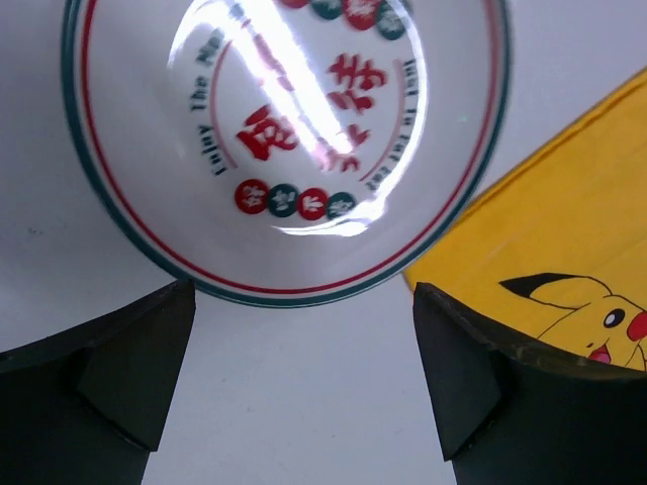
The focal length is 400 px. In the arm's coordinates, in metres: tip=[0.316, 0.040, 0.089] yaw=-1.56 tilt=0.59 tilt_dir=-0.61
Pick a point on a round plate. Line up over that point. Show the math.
Round plate: pixel (281, 149)
Where the gripper would land: (257, 225)
Offset right in the image ≈ 0.014 m
Offset up in the image ≈ 0.040 m
Image right, in the arm's axes = (cos(yaw), sin(yaw)) = (cos(-1.56), sin(-1.56)) = (0.011, -1.000)
Image up, in the arm's axes = (-sin(yaw), cos(yaw)) = (1.000, 0.011)
Move = offset right × image right + offset up × image up = 0.014 × (0.011, -1.000) + 0.040 × (1.000, 0.011) = (0.040, -0.014) m
Target = tip + move = (0.316, 0.040) + (0.040, -0.014) = (0.356, 0.026) m
Distance to move = √(0.040² + (-0.014)²) = 0.042 m
Lined up before moving (within 0.02 m)? 0.042 ≥ 0.02, so no
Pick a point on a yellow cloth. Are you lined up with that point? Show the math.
Yellow cloth: pixel (567, 214)
Where the gripper would land: (257, 225)
Offset right in the image ≈ 0.222 m
Offset up in the image ≈ -0.018 m (measured parallel to the ground, though from here the point appears above the landing spot)
Image right, in the arm's axes = (cos(yaw), sin(yaw)) = (cos(-1.56), sin(-1.56)) = (0.011, -1.000)
Image up, in the arm's axes = (-sin(yaw), cos(yaw)) = (1.000, 0.011)
Move = offset right × image right + offset up × image up = 0.222 × (0.011, -1.000) + (-0.018) × (1.000, 0.011) = (-0.016, -0.222) m
Target = tip + move = (0.316, 0.040) + (-0.016, -0.222) = (0.300, -0.182) m
Distance to move = √((-0.016)² + (-0.222)²) = 0.223 m
Lined up (within 0.02 m)? 0.223 ≥ 0.02, so no
